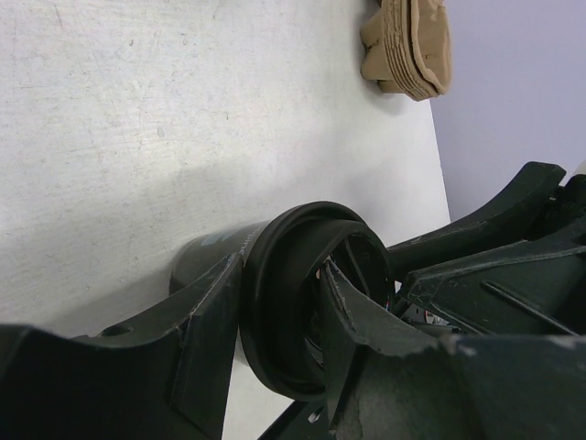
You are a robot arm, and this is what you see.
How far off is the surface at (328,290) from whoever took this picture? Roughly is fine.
11 centimeters

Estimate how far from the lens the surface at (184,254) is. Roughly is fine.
22 centimeters

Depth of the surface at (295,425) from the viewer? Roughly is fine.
28 centimeters

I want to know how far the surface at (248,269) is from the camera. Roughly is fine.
14 centimeters

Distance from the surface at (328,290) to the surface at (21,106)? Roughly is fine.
16 centimeters

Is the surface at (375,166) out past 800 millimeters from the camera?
no

